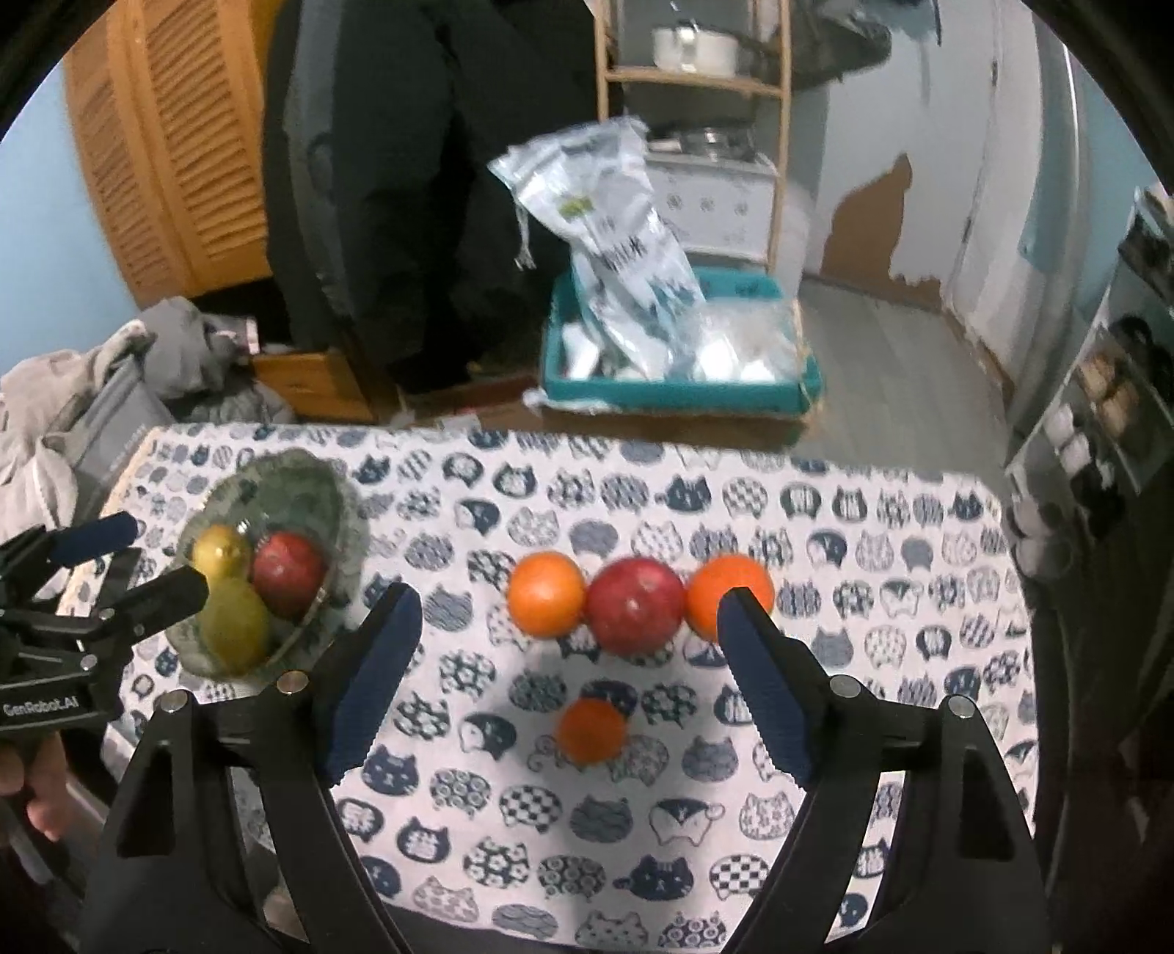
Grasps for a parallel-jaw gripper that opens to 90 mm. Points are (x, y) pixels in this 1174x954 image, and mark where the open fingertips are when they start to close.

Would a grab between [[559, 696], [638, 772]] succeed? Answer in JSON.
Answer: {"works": true}

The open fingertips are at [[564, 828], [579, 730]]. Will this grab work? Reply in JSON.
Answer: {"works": false, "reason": "finger_hits_object"}

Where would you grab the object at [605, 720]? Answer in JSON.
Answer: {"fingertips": [[544, 735], [640, 740]]}

